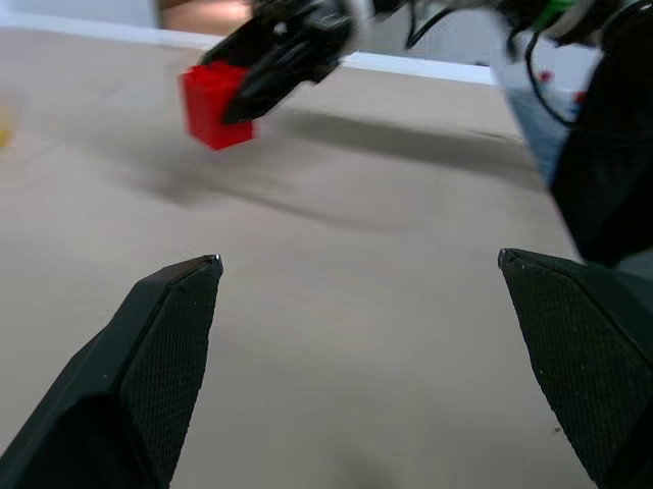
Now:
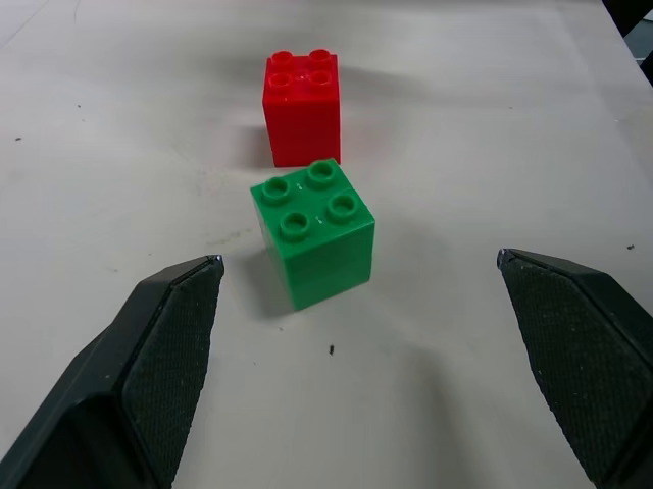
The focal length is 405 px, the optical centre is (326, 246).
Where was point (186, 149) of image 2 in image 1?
hidden
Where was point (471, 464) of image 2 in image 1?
out of view
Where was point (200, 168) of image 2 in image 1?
hidden
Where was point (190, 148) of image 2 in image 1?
hidden
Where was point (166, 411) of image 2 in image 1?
on the gripper
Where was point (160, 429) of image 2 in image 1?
on the gripper
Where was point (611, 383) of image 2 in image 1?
on the gripper
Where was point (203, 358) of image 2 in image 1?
on the gripper
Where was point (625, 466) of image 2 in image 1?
on the gripper
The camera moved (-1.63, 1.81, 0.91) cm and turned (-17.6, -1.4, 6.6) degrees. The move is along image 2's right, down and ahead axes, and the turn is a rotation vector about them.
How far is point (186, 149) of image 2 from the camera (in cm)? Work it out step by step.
Match in image 1: hidden, so can't triangulate
Estimated depth ≈ 19.1 cm
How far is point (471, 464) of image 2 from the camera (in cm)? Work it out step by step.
Match in image 1: out of view, so can't triangulate
Estimated depth ≈ 10.9 cm
